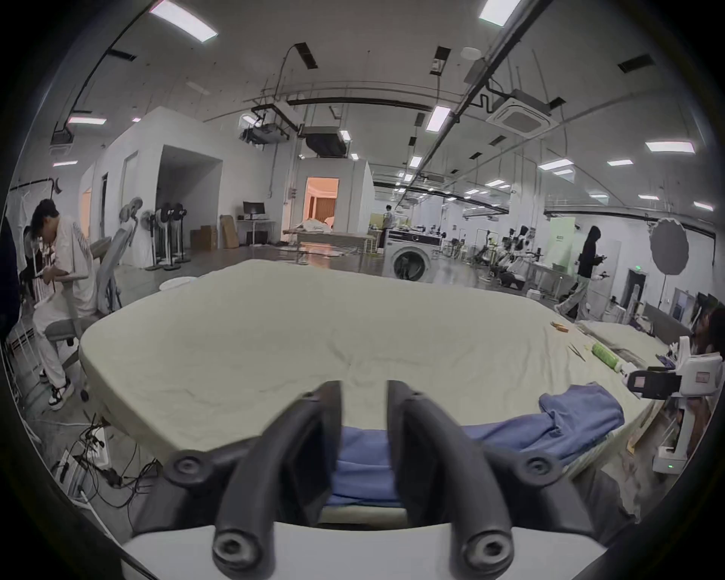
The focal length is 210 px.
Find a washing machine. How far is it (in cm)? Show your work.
Position in the image: (411, 252)
Edges: (384, 251), (437, 259)
Apparent size = sqrt((437 - 384)^2 + (259 - 251)^2) = 54 px
Physical size ≈ 60.1 cm
Depth = focal length * physical size / apparent size = 210 * 60.1 / 54 = 233.7 cm
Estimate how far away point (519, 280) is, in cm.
420.4
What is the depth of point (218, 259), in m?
3.68
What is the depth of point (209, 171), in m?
4.04
